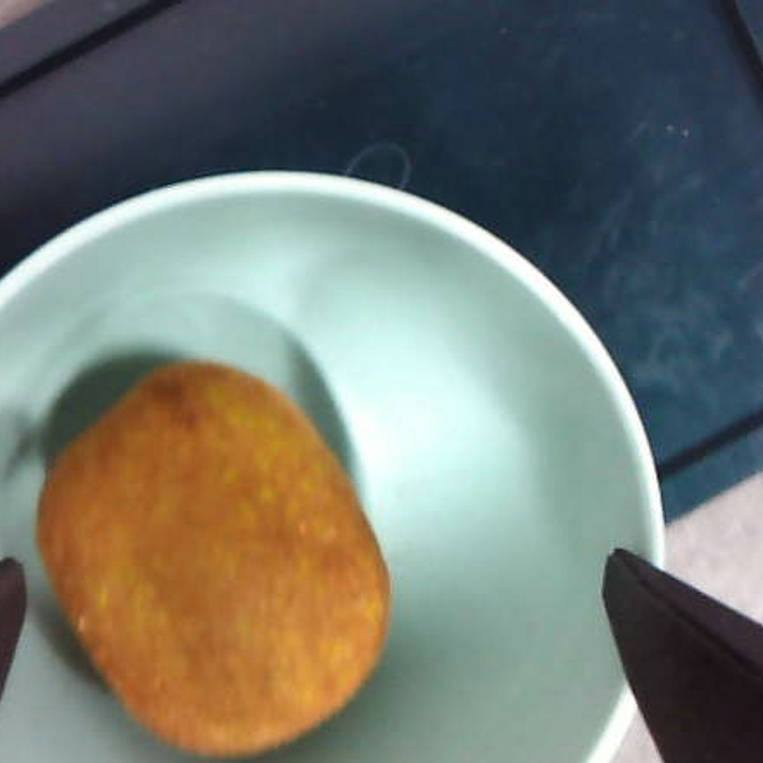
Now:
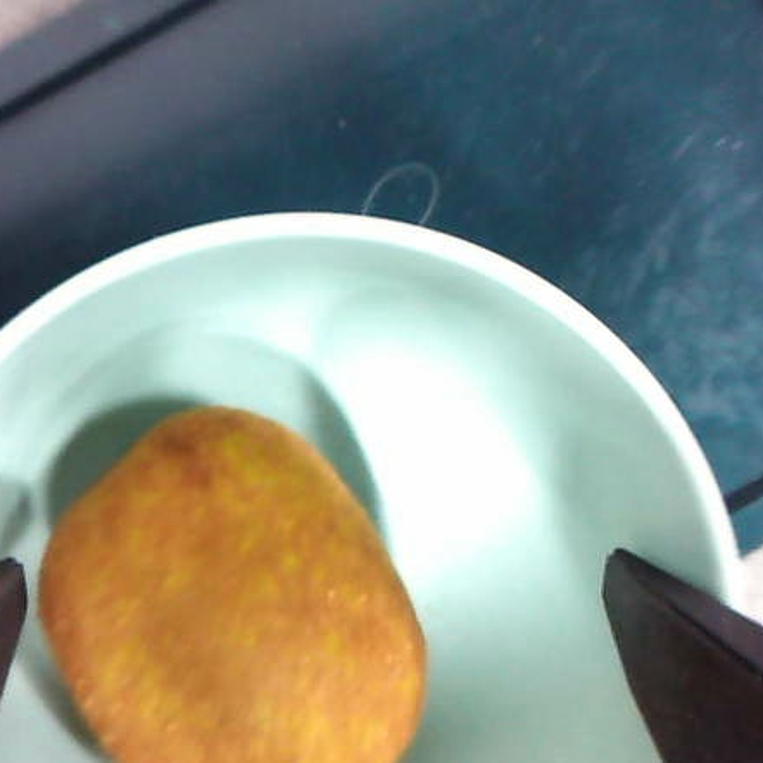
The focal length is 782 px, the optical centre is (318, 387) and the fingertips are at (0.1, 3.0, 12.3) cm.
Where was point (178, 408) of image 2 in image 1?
[168, 361]
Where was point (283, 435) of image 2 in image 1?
[263, 385]
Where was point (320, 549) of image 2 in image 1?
[294, 485]
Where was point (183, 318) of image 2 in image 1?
[173, 276]
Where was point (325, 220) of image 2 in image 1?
[304, 178]
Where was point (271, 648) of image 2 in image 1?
[249, 571]
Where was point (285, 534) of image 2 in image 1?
[263, 470]
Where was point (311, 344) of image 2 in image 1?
[291, 304]
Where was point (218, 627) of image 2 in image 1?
[201, 551]
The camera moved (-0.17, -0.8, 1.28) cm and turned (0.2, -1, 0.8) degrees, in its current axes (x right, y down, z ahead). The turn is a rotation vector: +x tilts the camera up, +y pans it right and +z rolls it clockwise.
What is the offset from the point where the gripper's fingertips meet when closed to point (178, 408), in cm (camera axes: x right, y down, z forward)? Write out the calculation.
Same point in image 1: (168, 361)
Lens distortion: small
Without the rotation = (168, 361) rotated by (-0.2, 1, -0.8) degrees = (182, 366)
Parallax in y = 366 - 408 = -42 px
Pixels from centre = 366 - 387 = -21 px
Depth = (focal length * move down - pixels from centre * move ahead) / parallax = (782 * (-0.8) - (-21) * 1.28) / (-42) = (-625.6 - (-26.88)) / (-42) = -598.72 / (-42) = 14.3 cm
Right of the camera = (x - centre x) * depth / focal length = (178 - 318) * 14.3 / 782 = -2.6 cm
Down from the camera = (y - centre y) * depth / focal length = (408 - 387) * 14.3 / 782 = 0.4 cm
From the fingertips = (right, down, depth) - fingertips = (-2.6, 0.4, 14.3) - (0.1, 3.0, 12.3) = (-2.7, -2.6, 2.0) cm
Would closing now pinch that exact spot? no
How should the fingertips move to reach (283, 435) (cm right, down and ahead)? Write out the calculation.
Same point in image 1: (263, 385)
Lens distortion: small
Without the rotation = (263, 385) rotated by (-0.2, 1, -0.8) degrees = (277, 388)
Parallax in y = 388 - 435 = -47 px
Pixels from centre = 388 - 387 = 1 px
Depth = (focal length * move down - pixels from centre * move ahead) / parallax = (782 * (-0.8) - 1 * 1.28) / (-47) = (-625.6 - 1.28) / (-47) = -626.88 / (-47) = 13.3 cm
Right of the camera = (x - centre x) * depth / focal length = (283 - 318) * 13.3 / 782 = -0.6 cm
Down from the camera = (y - centre y) * depth / focal length = (435 - 387) * 13.3 / 782 = 0.8 cm
From the fingertips = (right, down, depth) - fingertips = (-0.6, 0.8, 13.3) - (0.1, 3.0, 12.3) = (-0.7, -2.2, 1.0) cm
Would closing now pinch that exact spot? no
